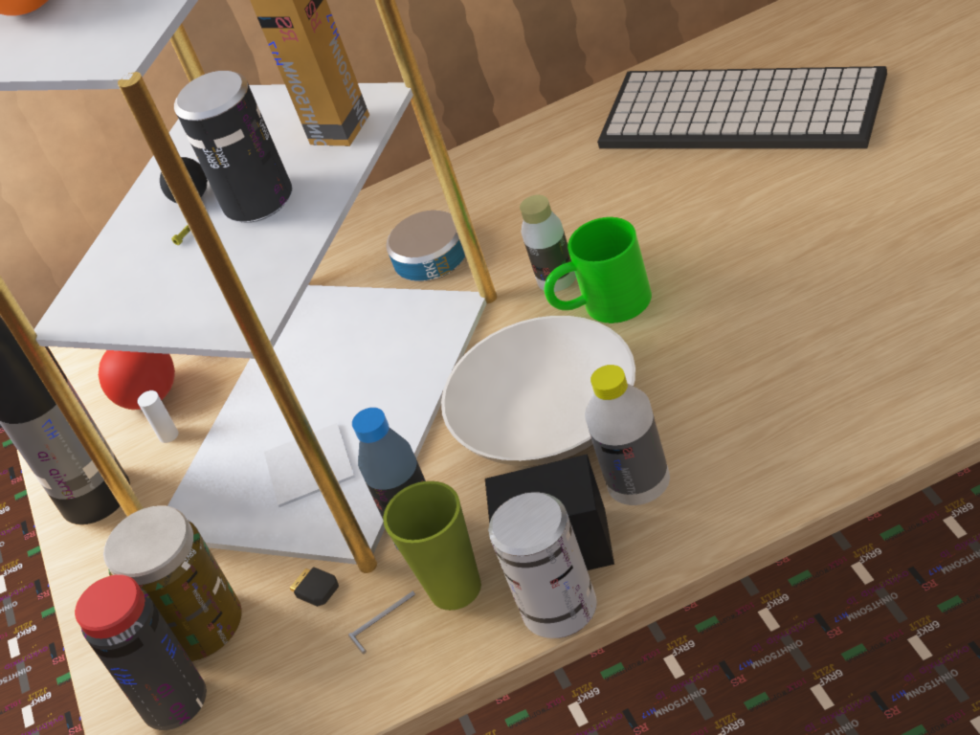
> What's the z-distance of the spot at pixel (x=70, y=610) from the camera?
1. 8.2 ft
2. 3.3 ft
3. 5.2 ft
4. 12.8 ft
3
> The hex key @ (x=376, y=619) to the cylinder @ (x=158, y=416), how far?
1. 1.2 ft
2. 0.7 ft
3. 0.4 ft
1
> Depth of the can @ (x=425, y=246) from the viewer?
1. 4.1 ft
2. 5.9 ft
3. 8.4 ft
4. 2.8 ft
2
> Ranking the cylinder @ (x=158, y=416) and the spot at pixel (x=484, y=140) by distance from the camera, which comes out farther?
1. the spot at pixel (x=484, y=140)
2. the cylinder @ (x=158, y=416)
1
